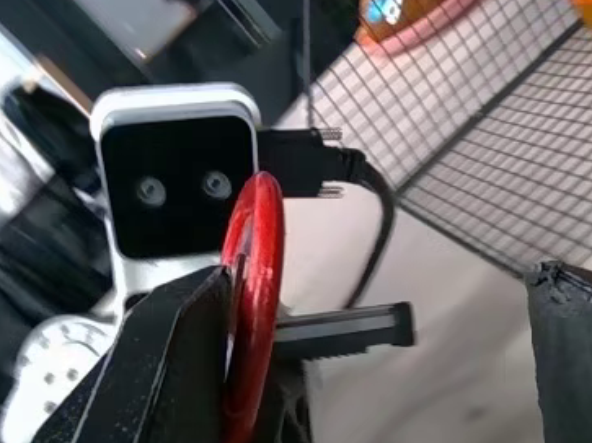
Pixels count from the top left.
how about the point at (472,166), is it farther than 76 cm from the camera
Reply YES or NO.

NO

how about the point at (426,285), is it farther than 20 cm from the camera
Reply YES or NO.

YES

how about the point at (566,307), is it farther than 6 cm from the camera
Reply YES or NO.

YES

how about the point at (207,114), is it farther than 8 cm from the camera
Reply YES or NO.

YES

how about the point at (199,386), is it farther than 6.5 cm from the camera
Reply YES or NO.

YES

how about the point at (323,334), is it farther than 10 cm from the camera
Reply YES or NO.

YES

